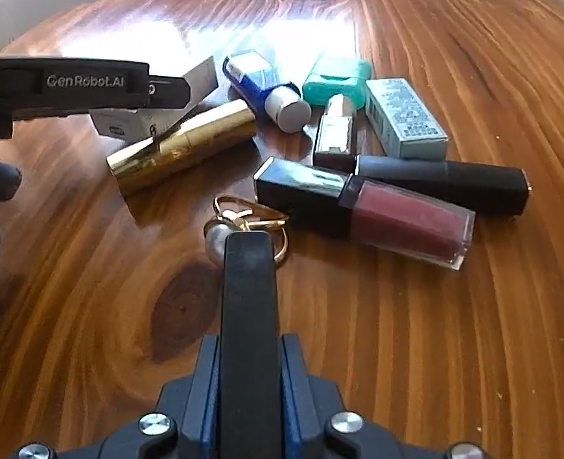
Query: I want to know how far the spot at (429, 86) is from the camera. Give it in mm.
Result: 255 millimetres
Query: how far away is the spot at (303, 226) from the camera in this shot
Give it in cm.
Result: 17.1 centimetres
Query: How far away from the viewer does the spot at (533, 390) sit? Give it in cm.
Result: 11.3 centimetres
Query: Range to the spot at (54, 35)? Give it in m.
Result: 0.495 metres
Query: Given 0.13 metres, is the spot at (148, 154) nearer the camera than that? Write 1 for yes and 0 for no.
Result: 0
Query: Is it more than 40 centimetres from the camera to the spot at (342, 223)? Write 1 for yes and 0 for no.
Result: 0
